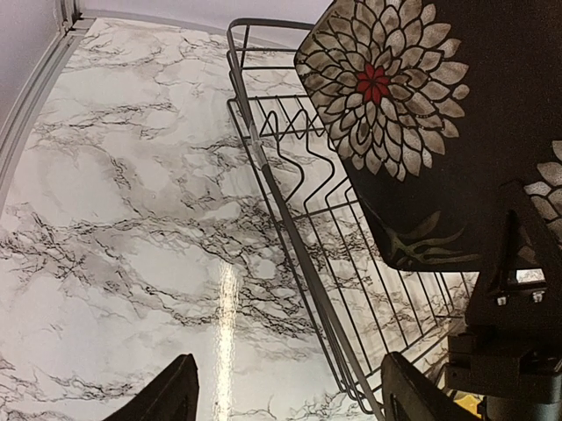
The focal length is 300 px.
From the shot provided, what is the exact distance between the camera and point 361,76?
189mm

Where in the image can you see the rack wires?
(290, 237)

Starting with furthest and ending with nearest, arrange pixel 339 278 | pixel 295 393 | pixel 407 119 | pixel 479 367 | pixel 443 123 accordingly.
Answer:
pixel 339 278 > pixel 295 393 > pixel 407 119 > pixel 443 123 > pixel 479 367

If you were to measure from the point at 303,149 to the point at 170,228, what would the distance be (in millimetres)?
191

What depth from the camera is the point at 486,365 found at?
0.339 feet

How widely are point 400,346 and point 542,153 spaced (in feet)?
0.981

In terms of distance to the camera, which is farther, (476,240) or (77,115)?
(77,115)

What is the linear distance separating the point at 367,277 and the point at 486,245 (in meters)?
0.216

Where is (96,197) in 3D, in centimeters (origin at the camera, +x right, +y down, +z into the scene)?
(-19.2, -1.9, 25.8)

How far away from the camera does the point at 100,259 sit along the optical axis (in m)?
0.244

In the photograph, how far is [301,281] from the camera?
0.314 metres

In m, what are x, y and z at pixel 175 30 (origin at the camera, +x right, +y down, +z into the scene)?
(-0.165, -0.278, 0.361)

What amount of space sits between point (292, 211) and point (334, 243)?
0.201 feet

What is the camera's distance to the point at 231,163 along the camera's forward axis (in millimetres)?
327

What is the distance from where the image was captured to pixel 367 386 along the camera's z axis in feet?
0.627

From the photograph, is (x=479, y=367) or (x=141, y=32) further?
(x=141, y=32)

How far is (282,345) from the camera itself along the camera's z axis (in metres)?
0.283

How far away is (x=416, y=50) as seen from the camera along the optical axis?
0.478ft
